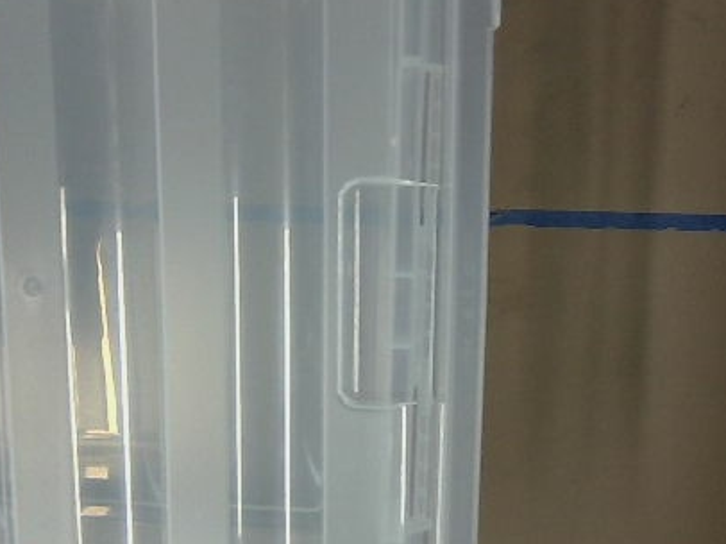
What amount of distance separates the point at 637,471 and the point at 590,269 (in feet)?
0.420

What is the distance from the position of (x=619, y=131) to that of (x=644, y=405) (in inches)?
6.41

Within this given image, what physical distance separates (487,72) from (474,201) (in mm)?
46

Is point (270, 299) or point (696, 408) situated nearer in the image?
point (270, 299)

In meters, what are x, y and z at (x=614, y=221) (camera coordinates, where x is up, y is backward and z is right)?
(0.030, -0.477, 0.146)

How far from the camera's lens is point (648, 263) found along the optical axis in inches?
18.85

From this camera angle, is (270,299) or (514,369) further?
(514,369)

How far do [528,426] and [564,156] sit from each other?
162 millimetres

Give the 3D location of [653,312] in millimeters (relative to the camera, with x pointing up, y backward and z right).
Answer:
(-24, -482, 172)

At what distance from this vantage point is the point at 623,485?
1.623 feet

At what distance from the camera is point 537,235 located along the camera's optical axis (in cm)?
48.0

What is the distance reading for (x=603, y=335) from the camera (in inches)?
19.10

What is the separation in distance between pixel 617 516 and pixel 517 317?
0.139 metres

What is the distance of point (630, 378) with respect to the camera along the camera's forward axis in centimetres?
48.7

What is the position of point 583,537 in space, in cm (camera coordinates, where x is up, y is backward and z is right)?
(-16.4, -50.0, 13.6)

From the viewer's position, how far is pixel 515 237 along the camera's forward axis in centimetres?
48.1

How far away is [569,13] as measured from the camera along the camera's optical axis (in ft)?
1.524

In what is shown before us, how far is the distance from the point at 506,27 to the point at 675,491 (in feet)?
0.961

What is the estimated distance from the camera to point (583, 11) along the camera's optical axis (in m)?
0.464

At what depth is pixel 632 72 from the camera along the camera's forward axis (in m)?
0.466
